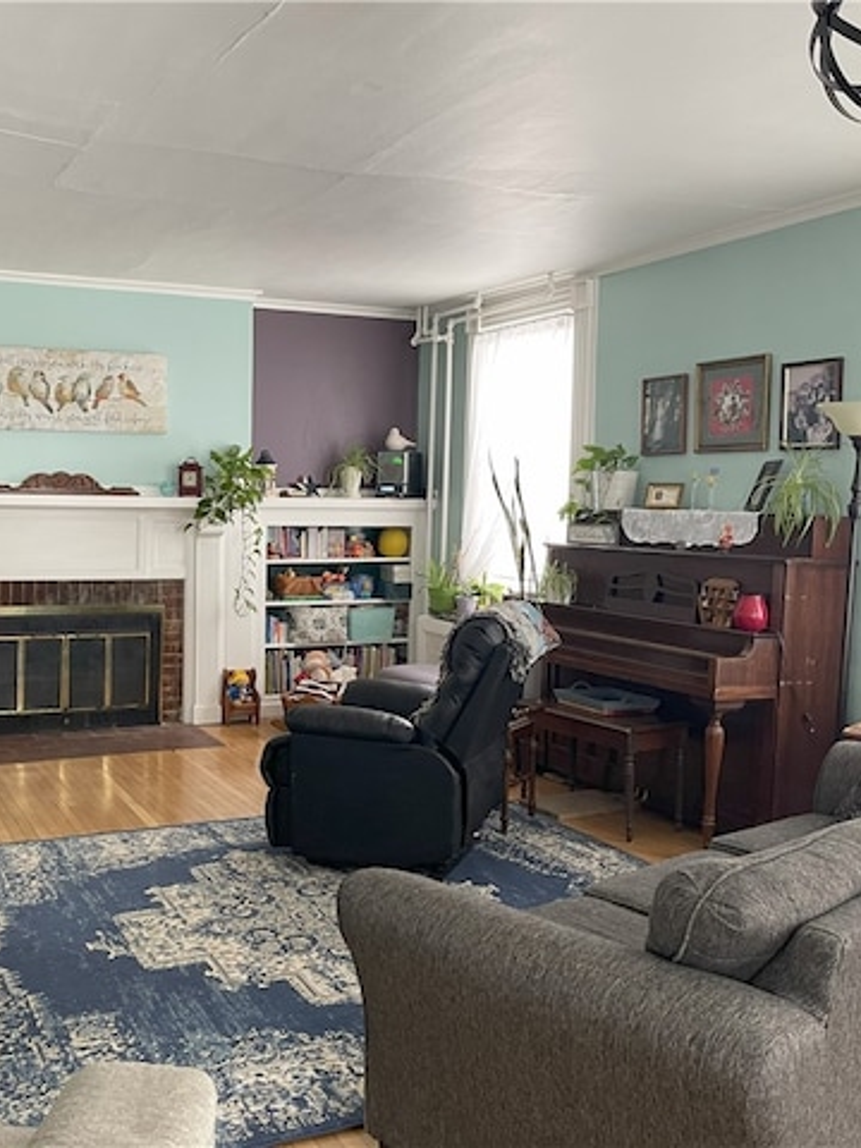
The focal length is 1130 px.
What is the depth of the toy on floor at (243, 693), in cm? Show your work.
Edges: (240, 668), (240, 723)
Actual span ≈ 33.8 cm
Span in the image = 723 - 668 = 55 px
Depth = focal length · actual span / span in the image = 1130 · 33.8 / 55 = 694.4 cm
